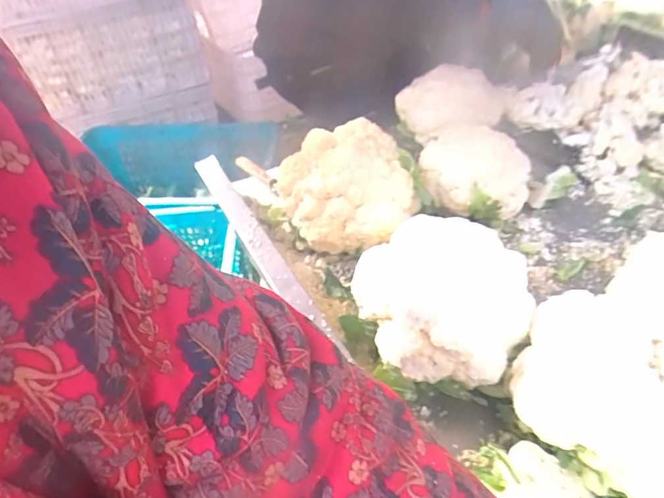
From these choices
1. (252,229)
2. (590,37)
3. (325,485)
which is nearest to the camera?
(325,485)

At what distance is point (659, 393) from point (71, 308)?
0.451 metres

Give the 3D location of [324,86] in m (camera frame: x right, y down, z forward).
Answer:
(-0.018, -0.363, 1.051)

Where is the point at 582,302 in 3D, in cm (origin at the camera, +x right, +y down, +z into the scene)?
(24.7, 5.3, 46.4)

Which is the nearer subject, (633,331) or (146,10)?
(633,331)

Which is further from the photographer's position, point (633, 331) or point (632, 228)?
point (632, 228)

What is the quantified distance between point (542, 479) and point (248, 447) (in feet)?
1.062

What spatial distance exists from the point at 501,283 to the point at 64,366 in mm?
437

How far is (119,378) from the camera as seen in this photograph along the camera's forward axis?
0.511 ft

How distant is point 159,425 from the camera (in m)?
0.184

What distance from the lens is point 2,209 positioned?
13.4 cm

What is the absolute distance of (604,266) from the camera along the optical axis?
677mm

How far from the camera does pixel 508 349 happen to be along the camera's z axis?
1.550 ft

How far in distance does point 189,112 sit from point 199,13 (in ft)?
1.106

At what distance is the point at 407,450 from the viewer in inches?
10.49

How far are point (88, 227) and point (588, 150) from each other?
0.909 m

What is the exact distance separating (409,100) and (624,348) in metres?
0.545

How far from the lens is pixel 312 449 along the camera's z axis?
0.230 metres

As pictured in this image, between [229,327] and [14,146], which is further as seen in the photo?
[229,327]

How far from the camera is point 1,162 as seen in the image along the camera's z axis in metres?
0.137

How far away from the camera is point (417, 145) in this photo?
2.703ft

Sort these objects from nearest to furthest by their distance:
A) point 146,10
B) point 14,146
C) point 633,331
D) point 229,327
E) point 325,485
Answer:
point 14,146 → point 229,327 → point 325,485 → point 633,331 → point 146,10

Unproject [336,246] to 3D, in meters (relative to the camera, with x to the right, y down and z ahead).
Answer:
(0.006, -0.003, 0.633)
